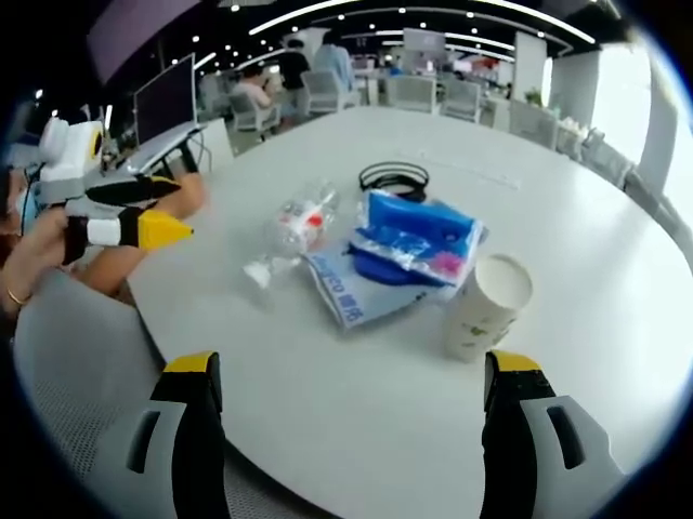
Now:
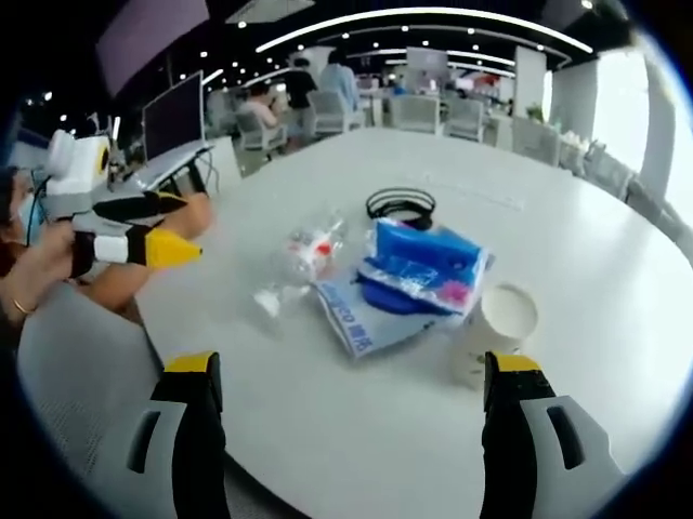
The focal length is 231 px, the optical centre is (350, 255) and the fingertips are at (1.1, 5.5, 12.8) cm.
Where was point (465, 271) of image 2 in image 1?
[458, 243]
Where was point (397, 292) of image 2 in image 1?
[390, 263]
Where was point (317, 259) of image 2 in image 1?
[308, 231]
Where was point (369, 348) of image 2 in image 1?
[361, 319]
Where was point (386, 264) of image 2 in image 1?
[377, 234]
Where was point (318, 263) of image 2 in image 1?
[309, 235]
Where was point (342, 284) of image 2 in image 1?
[333, 256]
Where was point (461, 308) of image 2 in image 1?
[454, 279]
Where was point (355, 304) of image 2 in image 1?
[346, 275]
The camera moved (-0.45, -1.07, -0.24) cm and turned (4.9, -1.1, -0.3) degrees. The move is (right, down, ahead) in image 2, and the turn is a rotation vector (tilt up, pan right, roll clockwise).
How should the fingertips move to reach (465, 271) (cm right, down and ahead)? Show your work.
Same point in image 1: (458, 243)
Lens distortion: small
Corrected for the turn = (458, 243) rotated by (-4.9, 1.1, 0.3) degrees = (463, 263)
Disparity in y = 263 - 271 = -8 px, too small to triangulate
Depth by eye ≈ 22.5 cm
Right of the camera ≈ 12.2 cm
Down from the camera ≈ 1.8 cm
Offset = (right, down, depth) - fingertips = (12.2, 1.8, 22.5) - (1.1, 5.5, 12.8) = (11.1, -3.7, 9.7) cm
Is that point where the fingertips would close? no
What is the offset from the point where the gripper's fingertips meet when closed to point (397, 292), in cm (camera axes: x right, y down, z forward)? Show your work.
Same point in image 1: (390, 263)
Lens distortion: small
Corrected for the turn = (390, 263) rotated by (-4.9, 1.1, 0.3) degrees = (395, 283)
Disparity in y = 283 - 292 = -9 px, too small to triangulate
Depth by eye ≈ 24.2 cm
Right of the camera = (x - centre x) · depth / focal length = (397 - 350) · 24.2 / 231 = 4.9 cm
Down from the camera = (y - centre y) · depth / focal length = (292 - 255) · 24.2 / 231 = 3.9 cm
Offset = (right, down, depth) - fingertips = (4.9, 3.9, 24.2) - (1.1, 5.5, 12.8) = (3.8, -1.6, 11.4) cm
Is that point where the fingertips would close? no
